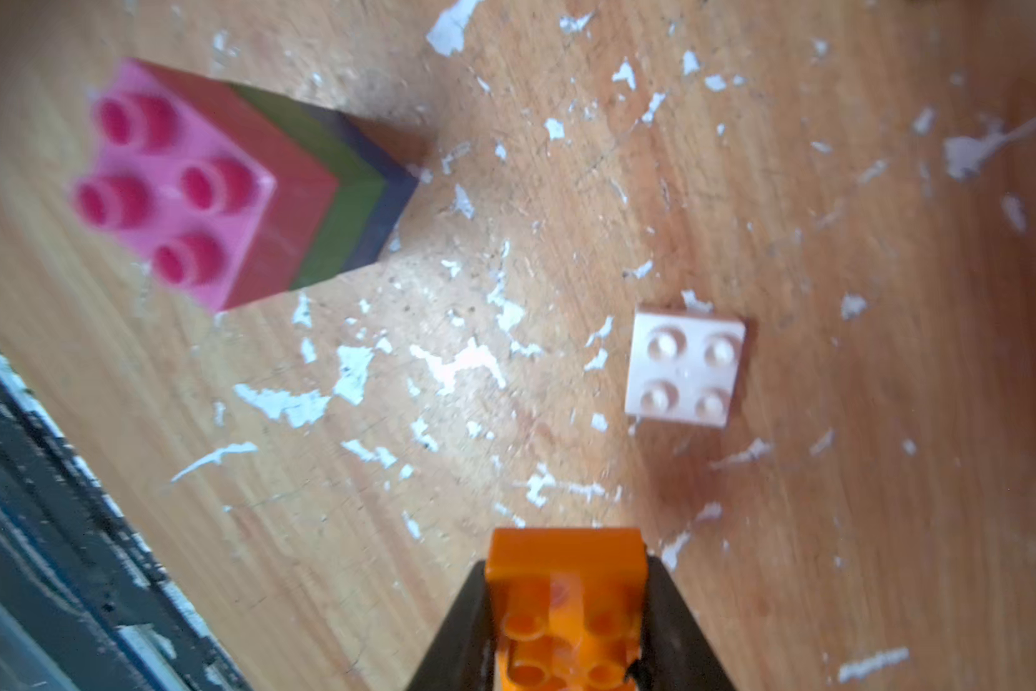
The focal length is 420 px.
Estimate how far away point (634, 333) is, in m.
0.13
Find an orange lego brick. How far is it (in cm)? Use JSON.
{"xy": [565, 579], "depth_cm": 8.1}
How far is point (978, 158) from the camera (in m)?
0.11
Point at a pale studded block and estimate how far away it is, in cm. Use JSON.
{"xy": [686, 347], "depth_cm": 12.5}
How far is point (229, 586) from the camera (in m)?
0.20
